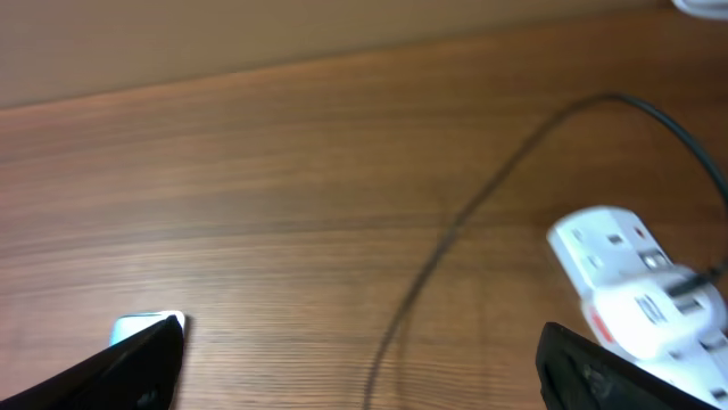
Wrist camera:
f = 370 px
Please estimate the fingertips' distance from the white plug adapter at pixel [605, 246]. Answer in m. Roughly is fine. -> 0.26 metres
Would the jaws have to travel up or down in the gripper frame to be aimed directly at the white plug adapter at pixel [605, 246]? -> down
